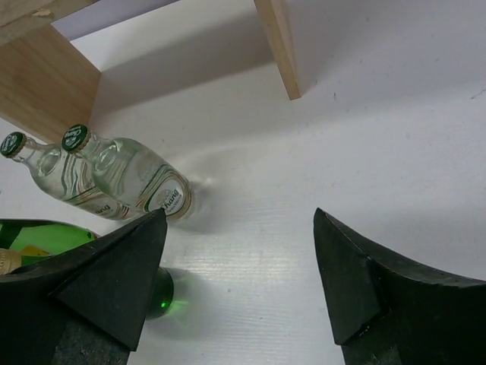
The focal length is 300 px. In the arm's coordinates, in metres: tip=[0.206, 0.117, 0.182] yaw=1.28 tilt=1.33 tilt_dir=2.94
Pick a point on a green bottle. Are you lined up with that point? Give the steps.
Green bottle: pixel (38, 239)
Spot straight below the gripper: (309, 270)
Gap right in the picture ~ -0.251 m
Gap up in the picture ~ 0.026 m
Picture right, in the arm's axes = (cos(yaw), sin(yaw)) = (cos(1.28), sin(1.28)) = (0.287, 0.958)
Picture up, in the arm's axes = (-sin(yaw), cos(yaw)) = (-0.958, 0.287)
Move = gap right * picture right + gap up * picture up = -0.251 * (0.287, 0.958) + 0.026 * (-0.958, 0.287) = (-0.097, -0.233) m
Target = tip + move = (0.206, 0.117) + (-0.097, -0.233) = (0.109, -0.116) m
Distance to move = sqrt((-0.097)**2 + (-0.233)**2) = 0.252 m
Lined up (within 0.02 m)? 0.252 >= 0.02, so no
